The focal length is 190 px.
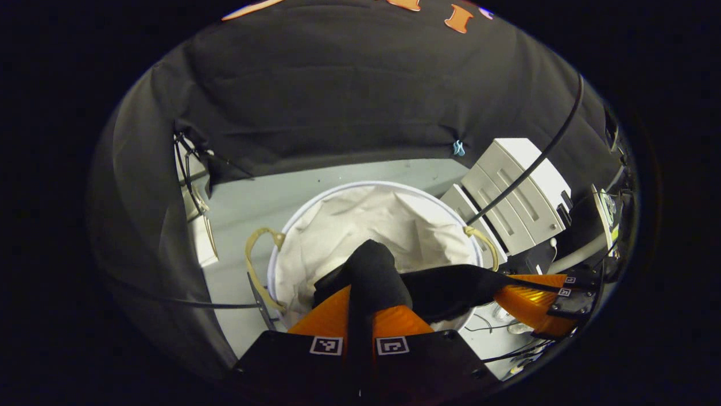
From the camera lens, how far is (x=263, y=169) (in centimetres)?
83.2

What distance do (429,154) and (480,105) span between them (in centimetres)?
49.1

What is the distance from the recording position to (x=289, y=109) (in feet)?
1.985

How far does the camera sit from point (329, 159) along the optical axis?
36.42 inches

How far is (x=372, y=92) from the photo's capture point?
2.049ft

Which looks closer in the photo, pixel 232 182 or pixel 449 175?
pixel 232 182

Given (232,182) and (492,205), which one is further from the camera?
(232,182)

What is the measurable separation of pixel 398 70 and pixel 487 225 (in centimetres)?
76.1

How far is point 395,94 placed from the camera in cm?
64.7

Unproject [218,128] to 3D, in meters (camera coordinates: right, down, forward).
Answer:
(-0.599, -0.364, 0.545)

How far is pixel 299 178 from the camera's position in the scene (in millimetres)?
882

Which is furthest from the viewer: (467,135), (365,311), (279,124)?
(467,135)

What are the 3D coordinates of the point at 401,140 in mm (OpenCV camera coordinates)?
(222, -382, 927)

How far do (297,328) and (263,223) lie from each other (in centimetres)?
74.7

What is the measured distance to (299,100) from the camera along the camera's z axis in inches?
22.69

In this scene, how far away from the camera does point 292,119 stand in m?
0.655

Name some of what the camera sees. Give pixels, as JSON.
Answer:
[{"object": "round white laundry hamper", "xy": [361, 224]}, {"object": "black garment", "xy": [447, 285]}]

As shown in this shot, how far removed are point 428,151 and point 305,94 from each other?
2.622 ft
